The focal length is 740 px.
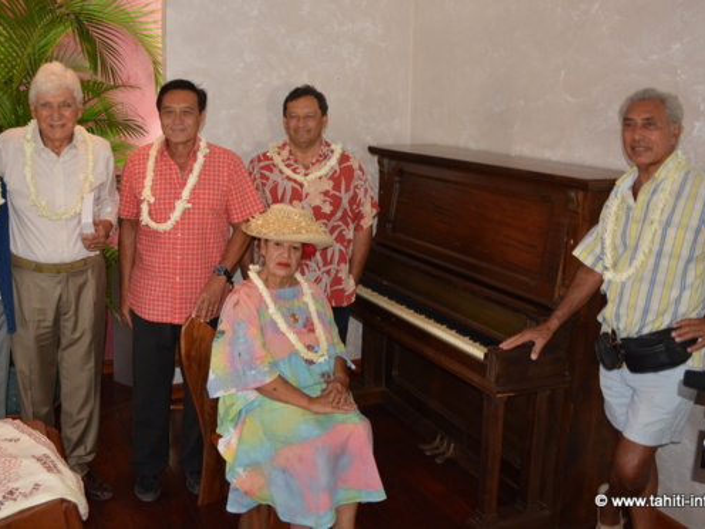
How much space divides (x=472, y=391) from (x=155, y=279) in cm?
167

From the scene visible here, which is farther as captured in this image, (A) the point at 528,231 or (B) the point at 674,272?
(A) the point at 528,231

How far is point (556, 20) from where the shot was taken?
11.7 feet

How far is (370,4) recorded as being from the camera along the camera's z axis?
4522 millimetres

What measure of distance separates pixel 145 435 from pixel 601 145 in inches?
97.0

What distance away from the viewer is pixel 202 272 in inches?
129

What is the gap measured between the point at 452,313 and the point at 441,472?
92cm

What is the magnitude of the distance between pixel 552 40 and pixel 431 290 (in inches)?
52.4

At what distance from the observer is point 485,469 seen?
3.16 metres

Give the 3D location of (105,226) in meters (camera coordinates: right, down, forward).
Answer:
(-1.08, -0.16, 3.21)

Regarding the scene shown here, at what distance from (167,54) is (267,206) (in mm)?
1116

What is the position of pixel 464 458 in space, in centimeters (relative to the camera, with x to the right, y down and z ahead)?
(57, 100, 385)

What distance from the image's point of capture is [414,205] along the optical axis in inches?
156

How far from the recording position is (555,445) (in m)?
3.19

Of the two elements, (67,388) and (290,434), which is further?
(67,388)

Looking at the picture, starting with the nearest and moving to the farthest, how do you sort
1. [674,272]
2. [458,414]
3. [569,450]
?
1. [674,272]
2. [569,450]
3. [458,414]

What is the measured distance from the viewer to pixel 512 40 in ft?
12.6

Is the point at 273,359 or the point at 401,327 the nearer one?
the point at 273,359

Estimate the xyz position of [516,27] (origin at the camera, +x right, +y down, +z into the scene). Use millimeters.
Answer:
(830, -1198, 3791)

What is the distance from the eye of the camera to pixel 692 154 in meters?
3.01

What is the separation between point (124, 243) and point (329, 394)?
49.2 inches

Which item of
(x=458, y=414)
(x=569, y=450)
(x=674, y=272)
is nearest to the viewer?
(x=674, y=272)

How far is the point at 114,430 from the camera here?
419 cm
